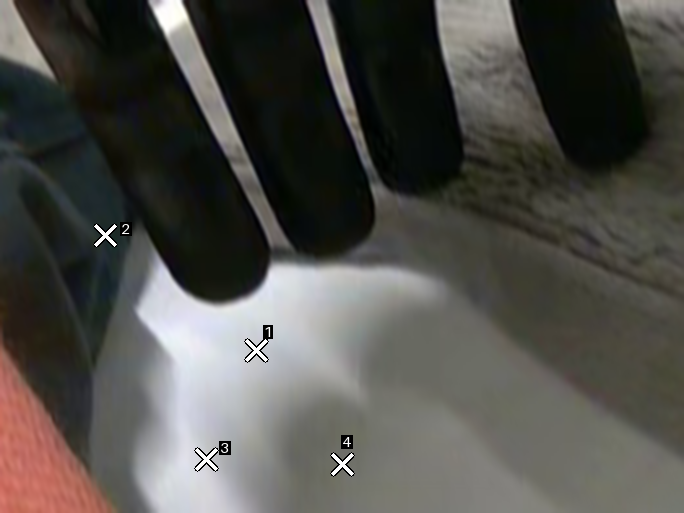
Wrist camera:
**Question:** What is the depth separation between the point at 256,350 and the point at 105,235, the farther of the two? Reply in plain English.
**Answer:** Just about 2.3 inches.

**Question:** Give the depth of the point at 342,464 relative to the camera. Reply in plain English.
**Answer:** Somewhere near 6.1 inches.

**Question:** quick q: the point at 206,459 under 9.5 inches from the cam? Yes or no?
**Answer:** Yes.

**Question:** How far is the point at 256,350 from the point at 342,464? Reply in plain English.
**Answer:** I'd say 1.8 inches.

